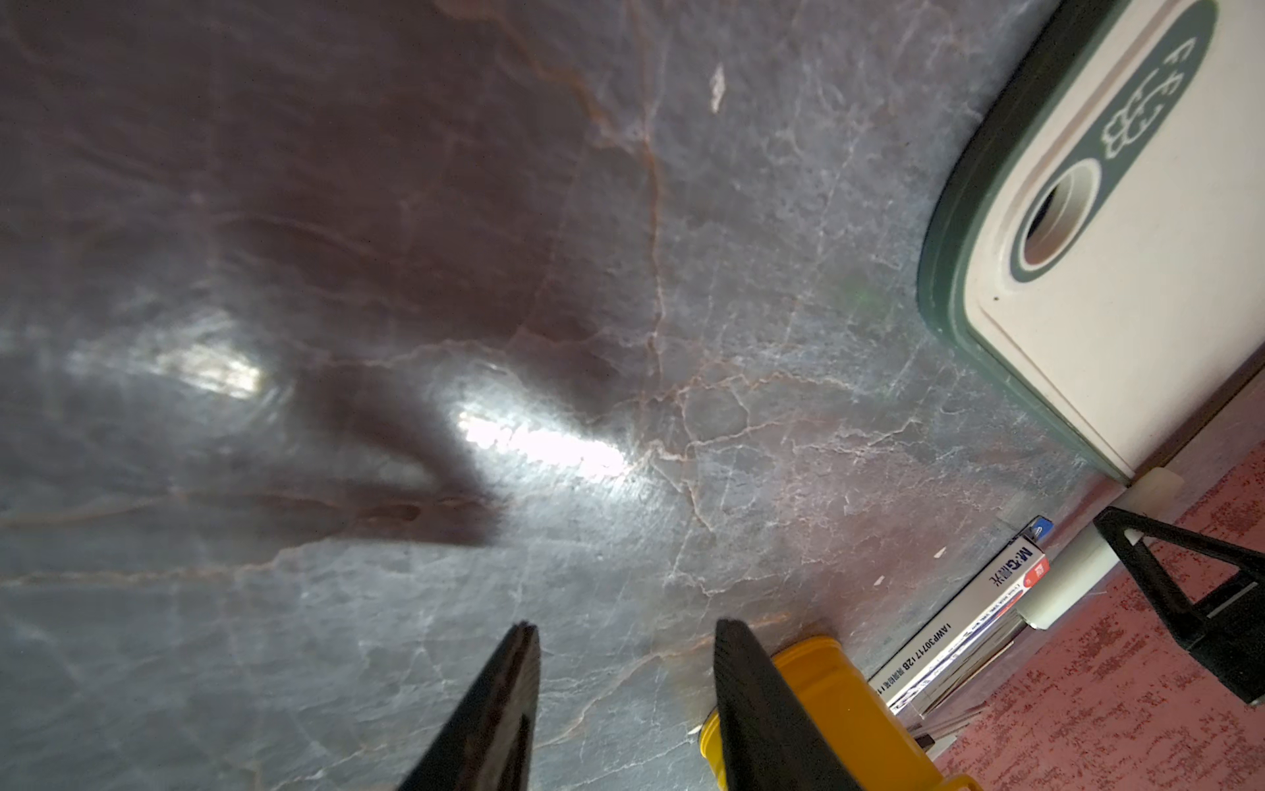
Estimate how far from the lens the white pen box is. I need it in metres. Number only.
0.288
